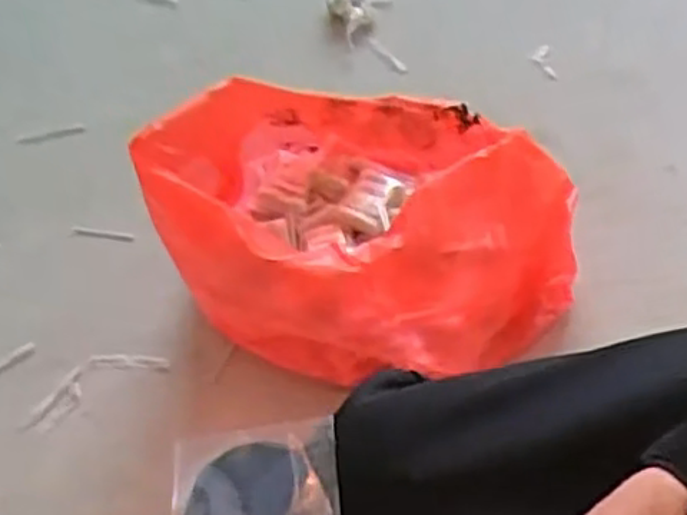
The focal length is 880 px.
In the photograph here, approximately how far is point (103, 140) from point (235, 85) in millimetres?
299

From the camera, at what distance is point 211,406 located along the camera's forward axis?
894 millimetres

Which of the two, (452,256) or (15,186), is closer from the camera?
(452,256)

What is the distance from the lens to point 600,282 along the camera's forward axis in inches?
37.20

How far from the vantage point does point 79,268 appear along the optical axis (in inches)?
40.49

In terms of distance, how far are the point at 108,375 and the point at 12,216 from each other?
250 mm

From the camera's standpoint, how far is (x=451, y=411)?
34.8 cm

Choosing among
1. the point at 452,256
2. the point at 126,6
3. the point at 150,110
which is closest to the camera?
the point at 452,256

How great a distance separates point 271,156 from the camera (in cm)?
101.4

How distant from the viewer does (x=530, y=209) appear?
879mm

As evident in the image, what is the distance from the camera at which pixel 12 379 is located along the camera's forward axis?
93.4 centimetres

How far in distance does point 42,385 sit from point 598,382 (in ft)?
2.389

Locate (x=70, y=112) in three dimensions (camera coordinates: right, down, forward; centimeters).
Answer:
(-34.4, -18.4, 112.1)

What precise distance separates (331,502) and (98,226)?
2.570ft

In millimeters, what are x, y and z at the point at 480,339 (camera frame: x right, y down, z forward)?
(137, 83, 881)

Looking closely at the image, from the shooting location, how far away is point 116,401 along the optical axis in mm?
912

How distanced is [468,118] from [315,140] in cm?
17.8

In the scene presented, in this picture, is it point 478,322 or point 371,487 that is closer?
point 371,487

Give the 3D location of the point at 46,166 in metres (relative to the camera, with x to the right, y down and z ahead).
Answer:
(-0.370, -0.113, 1.106)

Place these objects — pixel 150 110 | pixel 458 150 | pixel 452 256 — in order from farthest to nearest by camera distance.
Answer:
pixel 150 110
pixel 458 150
pixel 452 256

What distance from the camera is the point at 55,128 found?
1128 millimetres

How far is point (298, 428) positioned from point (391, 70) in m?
0.918

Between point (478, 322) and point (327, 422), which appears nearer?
point (327, 422)
